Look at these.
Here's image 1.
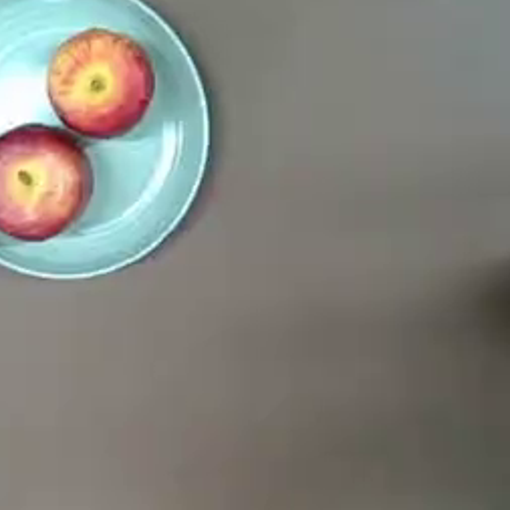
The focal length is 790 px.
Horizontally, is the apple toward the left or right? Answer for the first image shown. left
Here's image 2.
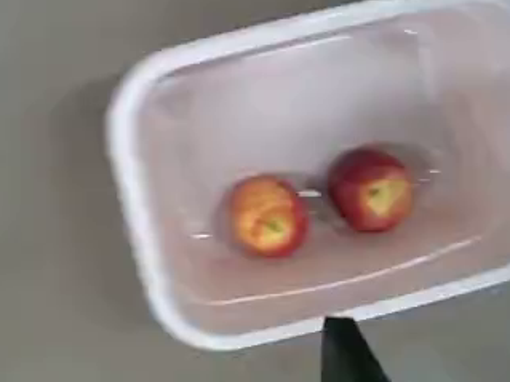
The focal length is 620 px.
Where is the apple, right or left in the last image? right
